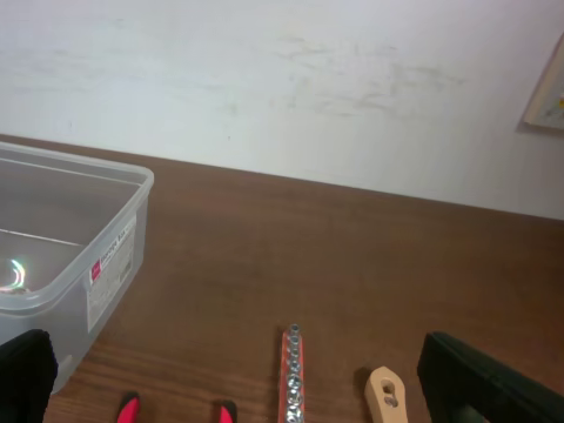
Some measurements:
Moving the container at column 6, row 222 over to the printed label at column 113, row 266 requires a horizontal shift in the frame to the right.
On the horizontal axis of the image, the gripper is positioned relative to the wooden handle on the left.
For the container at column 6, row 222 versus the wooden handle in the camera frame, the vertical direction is up.
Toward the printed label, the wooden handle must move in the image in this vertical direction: up.
